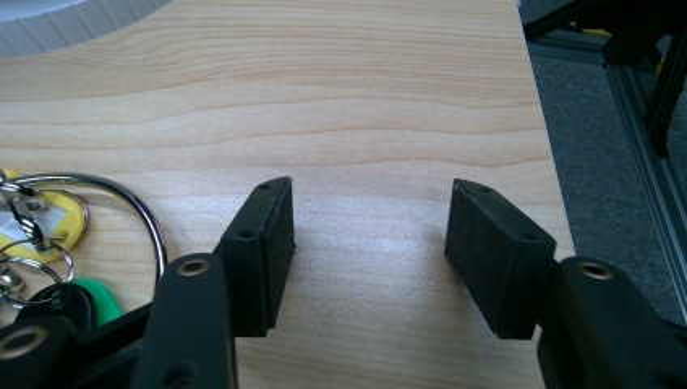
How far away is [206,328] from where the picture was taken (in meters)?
0.05

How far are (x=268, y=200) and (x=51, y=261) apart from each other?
7.6 cm

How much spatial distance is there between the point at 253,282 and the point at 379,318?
45mm

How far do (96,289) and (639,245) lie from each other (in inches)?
39.03

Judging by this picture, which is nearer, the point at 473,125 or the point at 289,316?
the point at 289,316

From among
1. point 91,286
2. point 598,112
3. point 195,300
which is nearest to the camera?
point 195,300

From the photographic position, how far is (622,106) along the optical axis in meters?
0.94

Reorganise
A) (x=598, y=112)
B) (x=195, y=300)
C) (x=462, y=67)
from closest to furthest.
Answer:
(x=195, y=300) < (x=462, y=67) < (x=598, y=112)

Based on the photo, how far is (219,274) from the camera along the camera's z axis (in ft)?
0.20

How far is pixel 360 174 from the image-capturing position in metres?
0.12

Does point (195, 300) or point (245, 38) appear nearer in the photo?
point (195, 300)

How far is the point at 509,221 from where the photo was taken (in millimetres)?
73

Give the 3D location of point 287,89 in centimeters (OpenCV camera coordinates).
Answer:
(-2.2, -4.2, 14.0)

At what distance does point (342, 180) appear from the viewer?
0.394 ft

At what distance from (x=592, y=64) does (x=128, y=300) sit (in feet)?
4.19

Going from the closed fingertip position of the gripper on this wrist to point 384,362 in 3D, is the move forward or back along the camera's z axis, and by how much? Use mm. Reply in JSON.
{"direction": "back", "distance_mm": 18}

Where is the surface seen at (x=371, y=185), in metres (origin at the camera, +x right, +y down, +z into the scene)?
(0.010, -0.003, 0.119)

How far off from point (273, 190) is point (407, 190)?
0.164 ft

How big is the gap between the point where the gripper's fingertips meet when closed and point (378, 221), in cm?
0.3

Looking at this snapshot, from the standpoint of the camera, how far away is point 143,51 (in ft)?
0.49

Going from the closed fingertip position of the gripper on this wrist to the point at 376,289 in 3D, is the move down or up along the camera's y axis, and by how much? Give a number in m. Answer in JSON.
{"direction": "down", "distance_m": 0.021}

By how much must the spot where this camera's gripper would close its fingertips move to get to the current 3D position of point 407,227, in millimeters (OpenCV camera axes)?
(12, 4, 0)

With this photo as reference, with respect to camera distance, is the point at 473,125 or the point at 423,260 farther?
the point at 473,125

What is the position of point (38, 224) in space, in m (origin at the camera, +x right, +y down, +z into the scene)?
(-0.090, 0.009, 0.103)

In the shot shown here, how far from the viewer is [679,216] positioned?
0.80 meters

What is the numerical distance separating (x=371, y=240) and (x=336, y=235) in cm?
1.1

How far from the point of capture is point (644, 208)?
2.656ft
